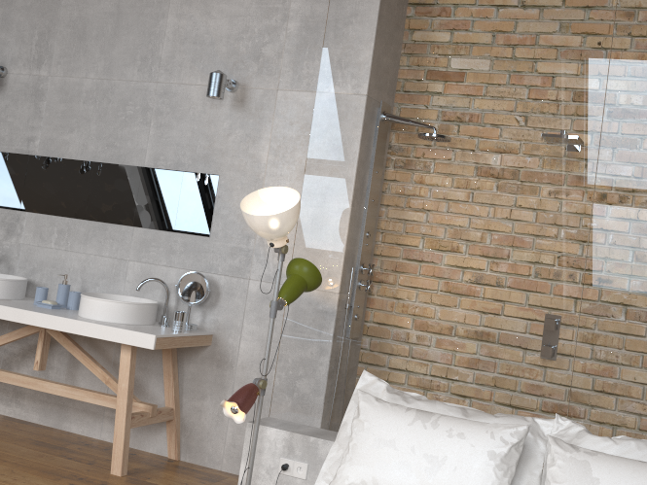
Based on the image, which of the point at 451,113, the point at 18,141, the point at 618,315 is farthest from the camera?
the point at 18,141

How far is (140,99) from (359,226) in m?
2.09

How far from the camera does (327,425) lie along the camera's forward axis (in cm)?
413

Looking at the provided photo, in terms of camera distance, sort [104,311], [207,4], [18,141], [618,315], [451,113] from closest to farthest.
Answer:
[618,315]
[451,113]
[104,311]
[207,4]
[18,141]

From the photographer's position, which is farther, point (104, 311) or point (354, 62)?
point (104, 311)

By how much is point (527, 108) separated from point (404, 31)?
731mm

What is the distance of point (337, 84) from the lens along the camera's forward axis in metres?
4.23

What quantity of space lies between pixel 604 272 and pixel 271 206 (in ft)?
4.86

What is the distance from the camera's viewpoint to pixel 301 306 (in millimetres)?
4229

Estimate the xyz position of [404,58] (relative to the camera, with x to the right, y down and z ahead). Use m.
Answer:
(0.39, -0.88, 4.09)

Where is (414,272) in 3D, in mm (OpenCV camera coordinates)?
(424, 139, 3995)

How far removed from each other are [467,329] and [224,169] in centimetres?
201

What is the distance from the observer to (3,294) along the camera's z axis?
543 cm

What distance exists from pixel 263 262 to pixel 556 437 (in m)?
2.25

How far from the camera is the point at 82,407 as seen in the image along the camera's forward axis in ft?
18.1

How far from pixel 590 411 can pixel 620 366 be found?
23cm

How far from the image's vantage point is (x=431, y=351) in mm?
3935

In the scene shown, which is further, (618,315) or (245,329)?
(245,329)

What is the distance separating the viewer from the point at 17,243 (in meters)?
5.85

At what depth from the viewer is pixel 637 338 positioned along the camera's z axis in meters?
3.56

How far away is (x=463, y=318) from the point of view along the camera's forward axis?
12.7 feet

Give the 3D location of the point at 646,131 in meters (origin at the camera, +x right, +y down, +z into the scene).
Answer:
(1.38, -0.47, 3.59)

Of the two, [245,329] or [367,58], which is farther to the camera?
[245,329]
